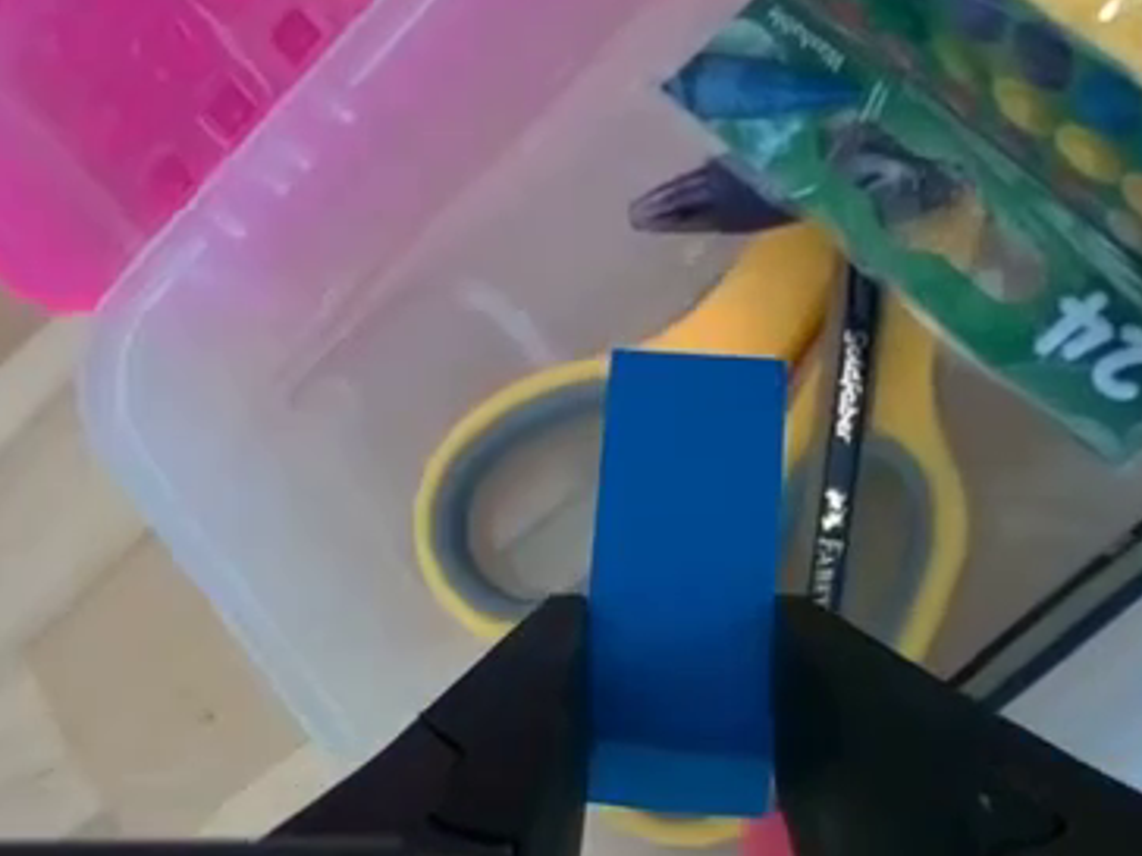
Which image half, left or right, should the arm drop a lid in so it shares a side with the yellow scissors?
[1] left [2] right
[2]
Nudging the yellow scissors so it sits further from the image's vertical centre line means moving it which way, right or left?
[1] right [2] left
[1]
